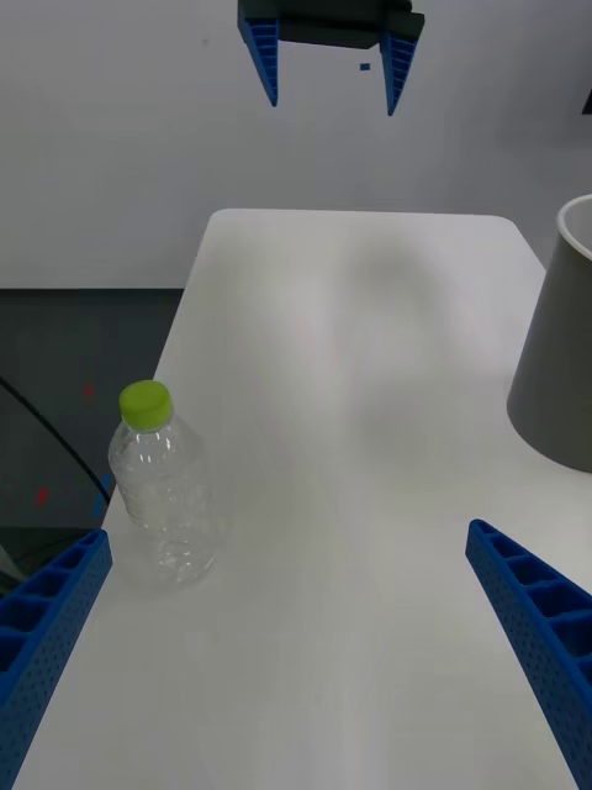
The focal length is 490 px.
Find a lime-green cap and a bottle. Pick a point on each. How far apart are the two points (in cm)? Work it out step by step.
Lime-green cap: at (141, 404), depth ≈ 29.4 cm
Bottle: at (160, 473), depth ≈ 31.3 cm
Offset in the image plane ≈ 4.5 cm
Depth offset = 31.3 - 29.4 = 1.9 cm
Distance = sqrt(offset in the image plane^2 + depth offset^2) = sqrt(4.5^2 + 1.9^2) = 4.9 cm
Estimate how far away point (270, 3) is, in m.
0.422
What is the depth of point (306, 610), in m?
0.408
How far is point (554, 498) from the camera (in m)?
0.493
